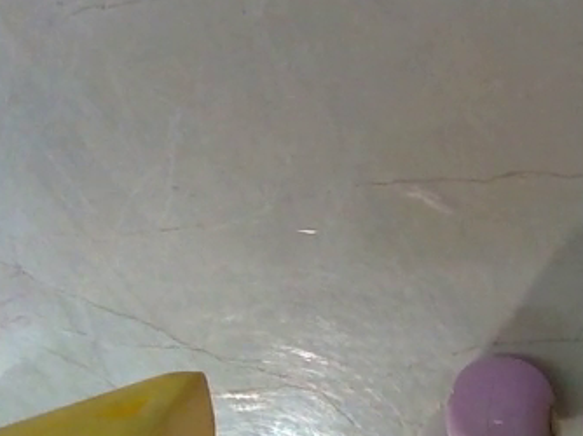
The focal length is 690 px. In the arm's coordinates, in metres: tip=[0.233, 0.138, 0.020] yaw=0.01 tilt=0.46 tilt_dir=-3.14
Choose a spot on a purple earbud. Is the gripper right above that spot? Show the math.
Purple earbud: at (503, 433)
Spot straight below the gripper: (433, 353)
Gap right in the picture ~ 0.014 m
Gap up in the picture ~ -0.001 m
Picture right, in the arm's axes = (cos(yaw), sin(yaw)) = (cos(0.01), sin(0.01)) = (1.000, 0.010)
Picture up, in the arm's axes = (-sin(yaw), cos(yaw)) = (-0.010, 1.000)
Move = gap right * picture right + gap up * picture up = 0.014 * (1.000, 0.010) + (-0.001) * (-0.010, 1.000) = (0.014, -0.001) m
Target = tip + move = (0.233, 0.138) + (0.014, -0.001) = (0.247, 0.137) m
Length of the move = sqrt(0.014**2 + (-0.001)**2) = 0.014 m
Lined up (within 0.02 m)? 0.014 < 0.02, so yes
